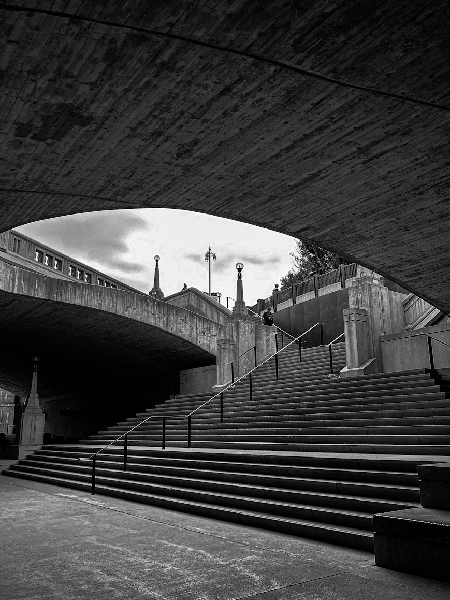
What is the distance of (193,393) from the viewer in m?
21.7

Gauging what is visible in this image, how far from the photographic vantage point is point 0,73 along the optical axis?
5772 mm

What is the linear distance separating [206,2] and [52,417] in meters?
33.9

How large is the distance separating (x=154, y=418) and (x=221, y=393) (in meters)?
4.43

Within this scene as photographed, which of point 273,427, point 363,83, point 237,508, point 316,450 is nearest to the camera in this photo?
point 363,83

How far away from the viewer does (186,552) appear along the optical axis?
541 centimetres

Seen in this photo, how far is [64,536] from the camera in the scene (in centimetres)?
653

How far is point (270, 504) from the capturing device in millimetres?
6924

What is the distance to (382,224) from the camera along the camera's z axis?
10.2 m

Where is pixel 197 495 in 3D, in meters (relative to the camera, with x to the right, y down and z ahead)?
(-0.44, 3.14, 8.26)

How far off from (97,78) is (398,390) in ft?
28.9

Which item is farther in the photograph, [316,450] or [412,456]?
[316,450]

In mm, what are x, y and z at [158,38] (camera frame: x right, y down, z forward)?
(-718, -2815, 5411)

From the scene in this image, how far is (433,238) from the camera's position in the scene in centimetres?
1059

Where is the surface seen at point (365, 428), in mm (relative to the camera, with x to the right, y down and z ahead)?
(2644, 2412, 9546)

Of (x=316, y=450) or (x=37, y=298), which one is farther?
(x=37, y=298)

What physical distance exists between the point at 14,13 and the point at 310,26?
9.85 feet

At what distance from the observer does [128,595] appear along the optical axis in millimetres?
4091

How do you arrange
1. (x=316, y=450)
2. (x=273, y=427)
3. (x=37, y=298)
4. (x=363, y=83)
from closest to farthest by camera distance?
(x=363, y=83) → (x=316, y=450) → (x=273, y=427) → (x=37, y=298)

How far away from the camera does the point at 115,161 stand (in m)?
7.78

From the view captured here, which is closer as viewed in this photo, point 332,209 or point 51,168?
point 51,168

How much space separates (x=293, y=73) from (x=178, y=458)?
7.94m

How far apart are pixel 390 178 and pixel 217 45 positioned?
14.0 feet
